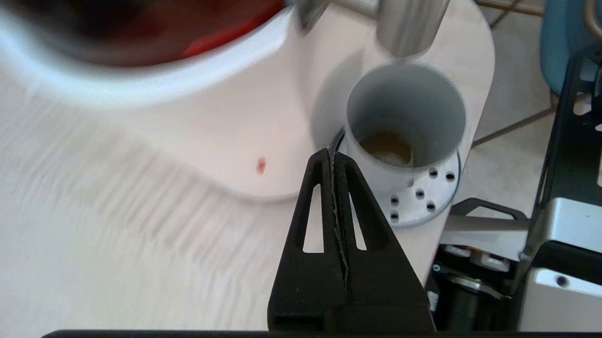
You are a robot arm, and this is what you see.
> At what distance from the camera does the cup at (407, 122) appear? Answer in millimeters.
262 mm
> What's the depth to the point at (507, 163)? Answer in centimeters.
103.3 cm
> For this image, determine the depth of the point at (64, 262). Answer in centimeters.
37.7 cm
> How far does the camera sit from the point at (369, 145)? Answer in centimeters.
29.8 cm
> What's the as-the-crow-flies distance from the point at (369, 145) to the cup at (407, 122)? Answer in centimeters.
4.6 cm
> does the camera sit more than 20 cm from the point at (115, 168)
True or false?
True
